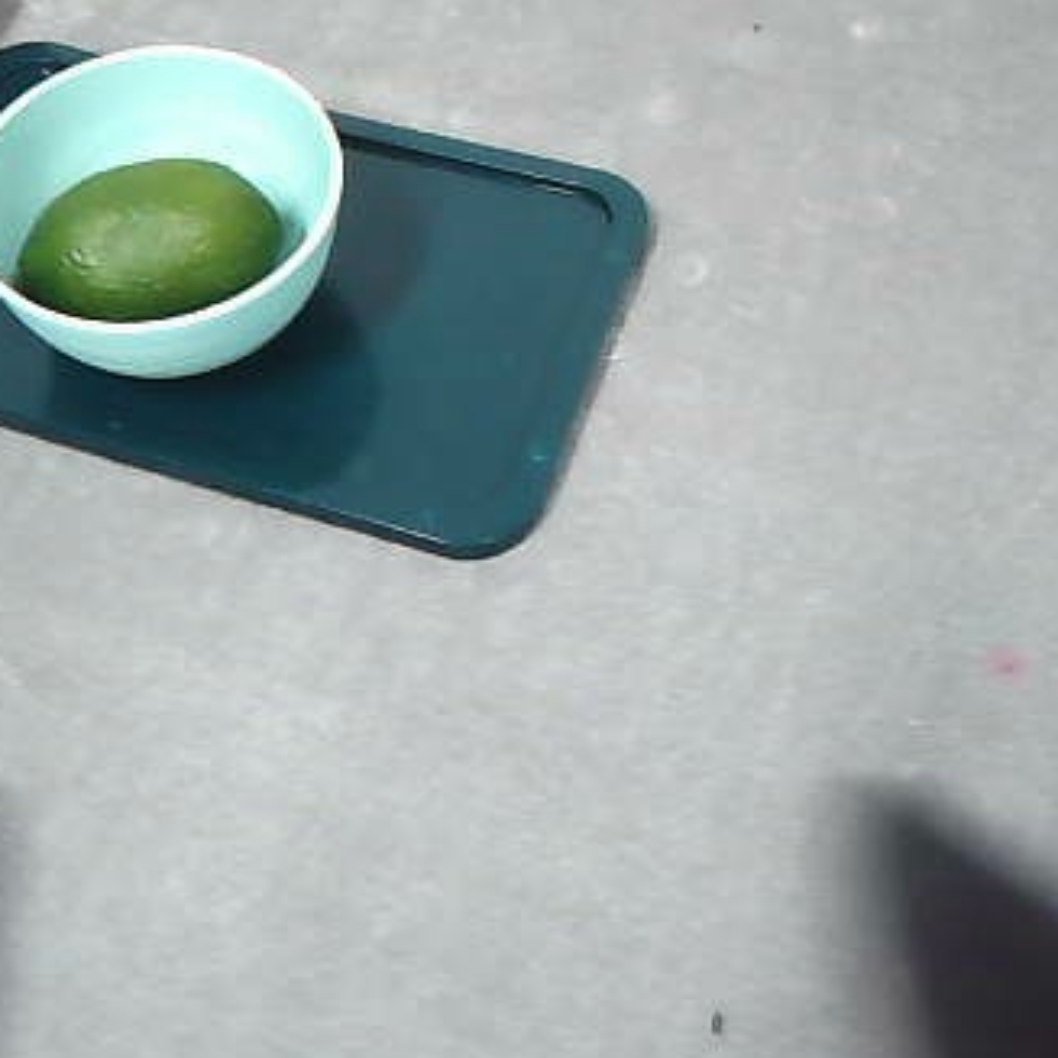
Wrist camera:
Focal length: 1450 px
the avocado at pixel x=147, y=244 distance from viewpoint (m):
0.445
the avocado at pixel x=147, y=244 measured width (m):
0.051
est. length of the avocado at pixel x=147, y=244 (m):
0.083
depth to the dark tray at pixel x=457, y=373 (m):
0.480
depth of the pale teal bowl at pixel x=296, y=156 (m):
0.474
